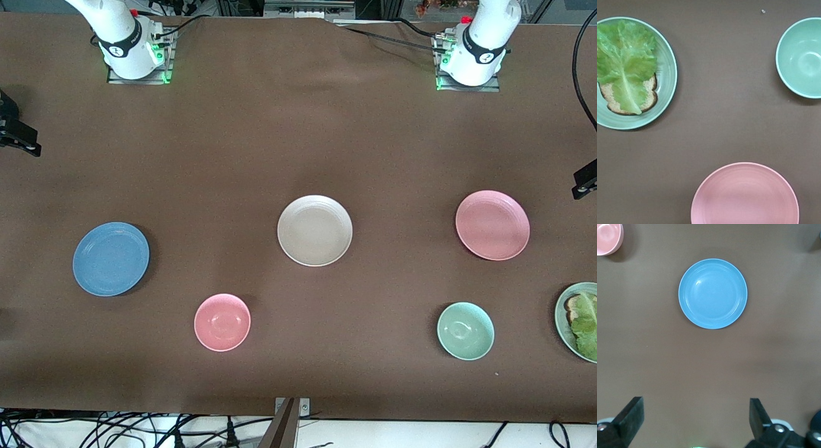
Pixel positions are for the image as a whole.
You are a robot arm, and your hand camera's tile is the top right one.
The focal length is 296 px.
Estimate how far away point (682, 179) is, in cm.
56.3
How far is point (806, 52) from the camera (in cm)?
53.3
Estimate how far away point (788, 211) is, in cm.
55.1
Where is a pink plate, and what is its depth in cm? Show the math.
Pixel: (744, 215)
Edge pixels: (690, 215), (799, 215)
Size in pixels = 799 - 690 = 109 px
Actual size ≈ 20.0 cm
Distance = focal length · actual size / size in pixels = 296 · 20.0 / 109 = 54.3 cm
